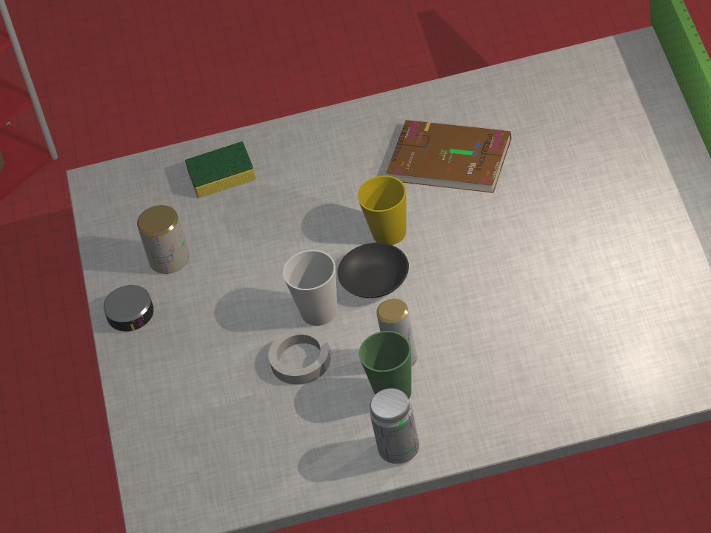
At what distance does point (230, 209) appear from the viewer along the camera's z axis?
13.863ft

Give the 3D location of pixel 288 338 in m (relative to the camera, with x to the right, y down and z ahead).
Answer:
(-0.115, 0.124, 3.974)

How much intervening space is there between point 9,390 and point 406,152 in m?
1.155

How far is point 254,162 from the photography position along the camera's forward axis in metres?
4.297

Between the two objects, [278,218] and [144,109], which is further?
[144,109]

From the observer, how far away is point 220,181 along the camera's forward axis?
13.913 ft

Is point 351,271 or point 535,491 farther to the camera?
point 535,491

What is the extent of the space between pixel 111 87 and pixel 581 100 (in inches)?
60.88

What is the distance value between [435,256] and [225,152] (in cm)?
47.0

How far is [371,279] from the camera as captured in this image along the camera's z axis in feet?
13.319

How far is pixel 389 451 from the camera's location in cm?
376.1

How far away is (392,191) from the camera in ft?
13.443

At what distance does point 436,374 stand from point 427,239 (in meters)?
0.308

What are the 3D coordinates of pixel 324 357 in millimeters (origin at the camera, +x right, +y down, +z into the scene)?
(-52, 155, 3932)

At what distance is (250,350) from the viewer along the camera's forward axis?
13.114 feet

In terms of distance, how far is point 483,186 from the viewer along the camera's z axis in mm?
4155

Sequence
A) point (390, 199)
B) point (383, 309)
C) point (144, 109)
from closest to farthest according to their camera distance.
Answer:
1. point (383, 309)
2. point (390, 199)
3. point (144, 109)
